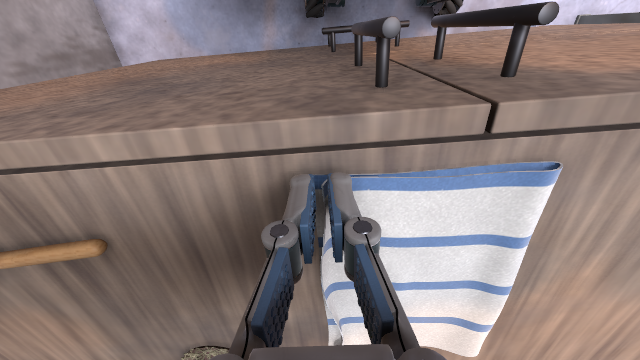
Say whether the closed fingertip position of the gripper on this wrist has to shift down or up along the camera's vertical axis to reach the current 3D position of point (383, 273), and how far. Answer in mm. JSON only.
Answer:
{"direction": "down", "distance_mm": 20}

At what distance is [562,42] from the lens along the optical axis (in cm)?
34.2

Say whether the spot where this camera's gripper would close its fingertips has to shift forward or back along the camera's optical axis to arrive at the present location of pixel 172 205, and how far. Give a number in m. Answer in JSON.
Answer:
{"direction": "forward", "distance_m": 0.028}

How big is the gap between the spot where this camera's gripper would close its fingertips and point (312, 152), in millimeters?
32

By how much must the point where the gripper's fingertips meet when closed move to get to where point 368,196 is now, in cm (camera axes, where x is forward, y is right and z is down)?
(2.2, 3.0, -0.4)

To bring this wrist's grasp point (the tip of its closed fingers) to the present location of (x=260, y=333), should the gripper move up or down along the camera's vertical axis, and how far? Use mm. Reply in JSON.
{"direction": "down", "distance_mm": 30}

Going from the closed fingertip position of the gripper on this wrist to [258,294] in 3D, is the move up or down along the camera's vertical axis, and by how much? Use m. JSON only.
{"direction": "down", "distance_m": 0.022}

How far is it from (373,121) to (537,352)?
0.32 m

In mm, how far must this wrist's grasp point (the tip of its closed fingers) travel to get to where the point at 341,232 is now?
31

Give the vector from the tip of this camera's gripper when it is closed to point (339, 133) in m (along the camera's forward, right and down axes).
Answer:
(0.005, 0.010, -0.040)

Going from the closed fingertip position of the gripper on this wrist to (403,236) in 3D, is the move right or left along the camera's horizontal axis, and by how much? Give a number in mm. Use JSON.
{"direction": "right", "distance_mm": 57}

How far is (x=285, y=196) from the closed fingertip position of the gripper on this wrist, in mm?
34

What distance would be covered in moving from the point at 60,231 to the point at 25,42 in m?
0.75

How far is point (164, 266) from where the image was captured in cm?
19.4

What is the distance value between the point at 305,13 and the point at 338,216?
0.88 meters

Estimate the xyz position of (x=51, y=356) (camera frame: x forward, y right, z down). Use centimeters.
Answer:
(26.5, -28.5, 18.7)

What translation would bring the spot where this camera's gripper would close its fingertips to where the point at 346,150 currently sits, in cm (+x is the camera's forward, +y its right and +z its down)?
(0.8, 1.4, -3.1)

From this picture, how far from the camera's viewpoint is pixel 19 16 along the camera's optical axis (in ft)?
1.90

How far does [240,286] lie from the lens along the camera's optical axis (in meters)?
0.21

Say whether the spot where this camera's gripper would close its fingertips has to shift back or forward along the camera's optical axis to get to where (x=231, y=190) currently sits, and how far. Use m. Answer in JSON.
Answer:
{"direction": "forward", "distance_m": 0.022}
